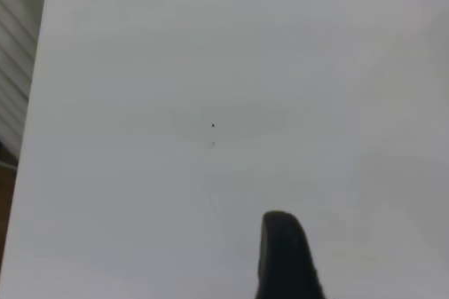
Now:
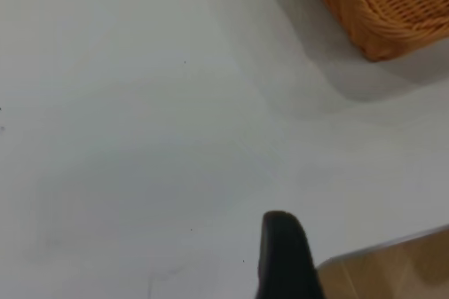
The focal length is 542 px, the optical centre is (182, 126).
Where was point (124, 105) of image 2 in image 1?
[307, 161]
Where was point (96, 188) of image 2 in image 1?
hidden
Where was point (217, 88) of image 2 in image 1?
[400, 159]
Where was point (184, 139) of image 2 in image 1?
[360, 205]
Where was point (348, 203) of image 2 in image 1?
out of view
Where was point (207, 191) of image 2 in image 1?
[376, 259]
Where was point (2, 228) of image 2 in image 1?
[194, 255]
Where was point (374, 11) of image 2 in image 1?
out of view
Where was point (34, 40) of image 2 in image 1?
[234, 87]
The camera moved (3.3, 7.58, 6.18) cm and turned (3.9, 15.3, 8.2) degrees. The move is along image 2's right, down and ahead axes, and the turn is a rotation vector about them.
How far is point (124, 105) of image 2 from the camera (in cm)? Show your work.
In image 1: (307, 161)
Lens distortion: small
With the camera's turn undone = (307, 161) rotated by (-3.9, -15.3, -8.2) degrees = (167, 189)
Parallax in y = 189 - 105 = 84 px
Pixels from centre = 189 - 126 = 63 px
Depth = (focal length * move down - pixels from centre * move ahead) / parallax = (542 * 7.58 - 63 * 6.18) / 84 = (4108.36 - 389.34) / 84 = 3719.02 / 84 = 44.3 cm
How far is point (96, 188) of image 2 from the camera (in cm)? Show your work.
In image 1: hidden, so can't triangulate
Depth by eye: about 40.1 cm
